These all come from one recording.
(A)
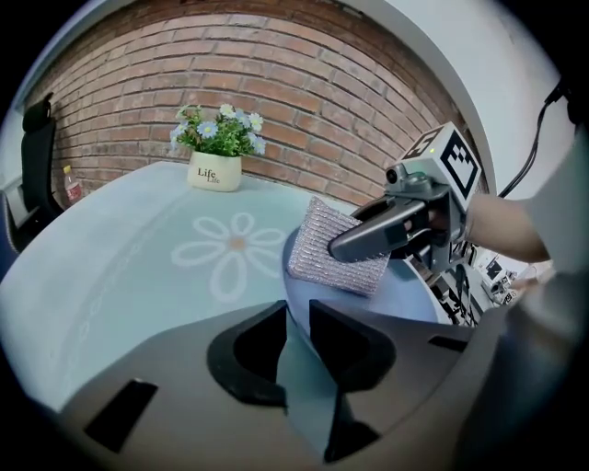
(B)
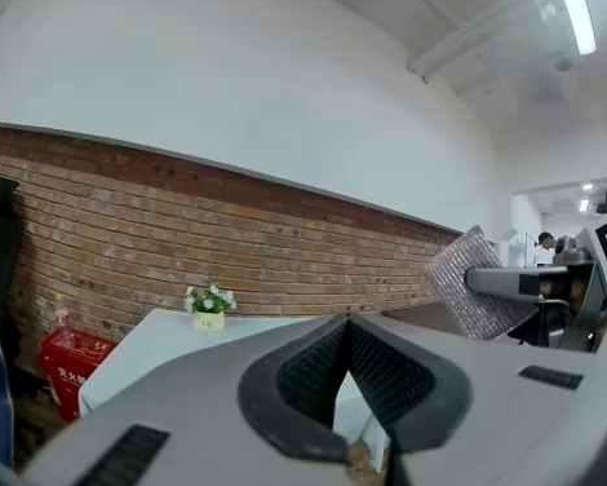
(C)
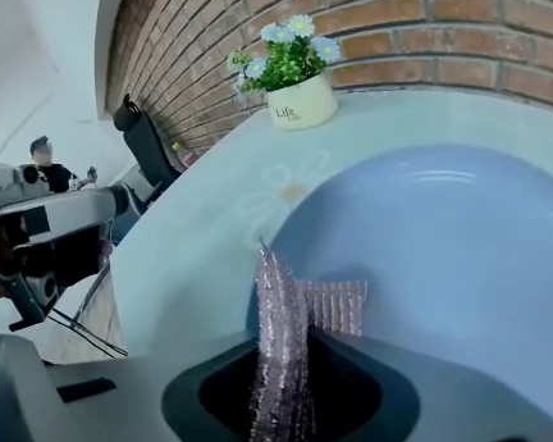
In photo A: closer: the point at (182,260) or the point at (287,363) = The point at (287,363)
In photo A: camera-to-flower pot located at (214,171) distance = 244 mm
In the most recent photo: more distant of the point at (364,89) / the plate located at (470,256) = The point at (364,89)
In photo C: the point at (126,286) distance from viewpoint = 262 mm
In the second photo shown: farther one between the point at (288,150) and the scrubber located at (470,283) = The point at (288,150)
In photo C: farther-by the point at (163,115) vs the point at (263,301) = 943 mm
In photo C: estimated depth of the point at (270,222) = 204 mm
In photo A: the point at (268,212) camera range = 269 mm
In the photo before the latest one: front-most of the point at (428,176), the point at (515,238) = The point at (428,176)
